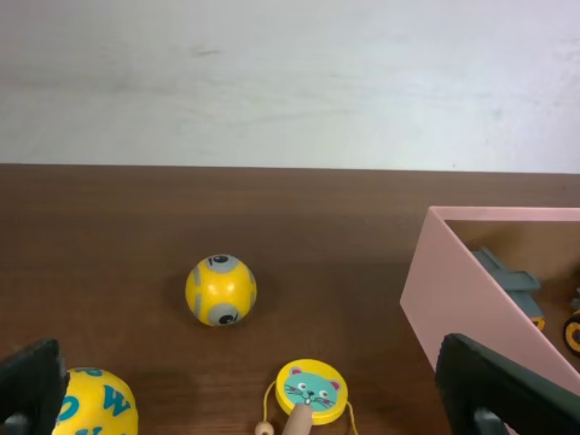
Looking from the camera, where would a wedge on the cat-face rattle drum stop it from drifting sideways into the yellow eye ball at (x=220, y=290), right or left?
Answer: left
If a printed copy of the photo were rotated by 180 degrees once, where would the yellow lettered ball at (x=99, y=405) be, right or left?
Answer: right
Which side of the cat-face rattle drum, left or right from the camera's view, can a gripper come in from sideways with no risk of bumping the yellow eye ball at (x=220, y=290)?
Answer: right
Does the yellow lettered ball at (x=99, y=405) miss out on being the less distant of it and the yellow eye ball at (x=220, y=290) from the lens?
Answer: no
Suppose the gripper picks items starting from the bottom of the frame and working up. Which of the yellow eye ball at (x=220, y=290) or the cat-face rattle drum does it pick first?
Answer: the cat-face rattle drum
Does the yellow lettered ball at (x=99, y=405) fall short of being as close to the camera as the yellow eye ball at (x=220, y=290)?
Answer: no
